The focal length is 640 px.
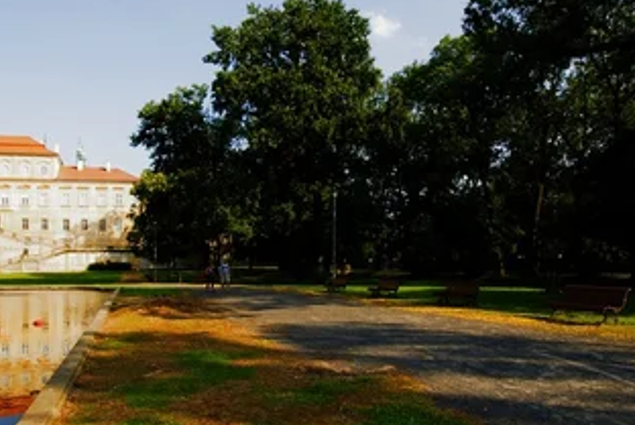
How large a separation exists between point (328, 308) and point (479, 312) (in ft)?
15.3

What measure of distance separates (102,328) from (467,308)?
11810 millimetres

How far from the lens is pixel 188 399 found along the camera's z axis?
754 cm

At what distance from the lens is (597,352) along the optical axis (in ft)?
38.2

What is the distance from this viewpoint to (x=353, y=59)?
42186 millimetres

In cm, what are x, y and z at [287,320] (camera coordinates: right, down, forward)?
(-82, 289, 1712)

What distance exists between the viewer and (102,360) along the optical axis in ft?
33.9

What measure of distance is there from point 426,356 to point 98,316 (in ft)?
33.6

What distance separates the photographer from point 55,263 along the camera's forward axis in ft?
203

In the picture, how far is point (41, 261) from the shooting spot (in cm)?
6130

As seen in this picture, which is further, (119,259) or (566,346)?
(119,259)

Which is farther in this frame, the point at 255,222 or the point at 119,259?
the point at 119,259

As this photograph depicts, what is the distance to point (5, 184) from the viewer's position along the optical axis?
2971 inches

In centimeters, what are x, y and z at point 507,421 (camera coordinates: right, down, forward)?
(196, 218, 676)

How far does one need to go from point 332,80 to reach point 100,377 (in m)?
32.1

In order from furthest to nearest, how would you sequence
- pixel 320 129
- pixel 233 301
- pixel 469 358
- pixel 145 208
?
1. pixel 145 208
2. pixel 320 129
3. pixel 233 301
4. pixel 469 358

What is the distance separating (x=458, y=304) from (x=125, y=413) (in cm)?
1678

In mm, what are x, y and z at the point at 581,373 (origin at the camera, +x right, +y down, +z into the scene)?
(3816, 2356, 9635)

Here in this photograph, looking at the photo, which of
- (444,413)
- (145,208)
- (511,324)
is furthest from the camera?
(145,208)

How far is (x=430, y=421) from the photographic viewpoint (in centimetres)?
655

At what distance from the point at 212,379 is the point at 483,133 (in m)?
40.0

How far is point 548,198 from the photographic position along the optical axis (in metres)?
50.0

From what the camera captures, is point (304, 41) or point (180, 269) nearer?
point (304, 41)
